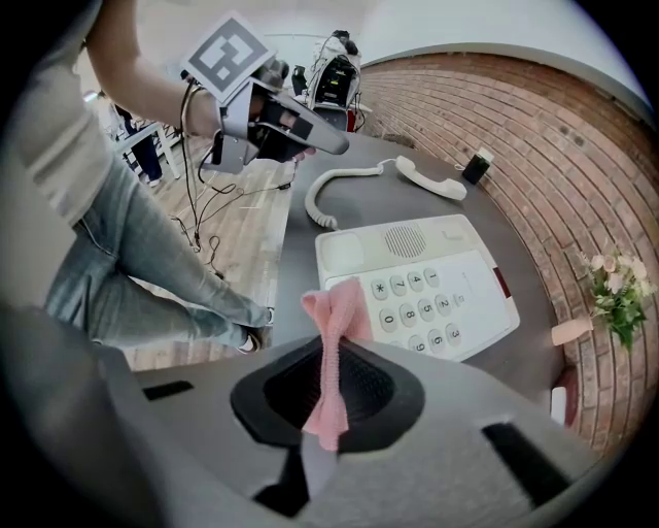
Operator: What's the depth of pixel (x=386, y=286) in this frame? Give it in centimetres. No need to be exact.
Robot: 14 cm
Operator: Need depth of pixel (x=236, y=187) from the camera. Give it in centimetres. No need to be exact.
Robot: 136 cm
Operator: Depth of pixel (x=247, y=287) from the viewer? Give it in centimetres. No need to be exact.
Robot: 89 cm
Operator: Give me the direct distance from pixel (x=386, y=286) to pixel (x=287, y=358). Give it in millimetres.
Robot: 104 mm
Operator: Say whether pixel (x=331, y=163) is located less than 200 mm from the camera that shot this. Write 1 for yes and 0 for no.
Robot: 0
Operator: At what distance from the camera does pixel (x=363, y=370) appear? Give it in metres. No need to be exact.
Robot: 0.07 m
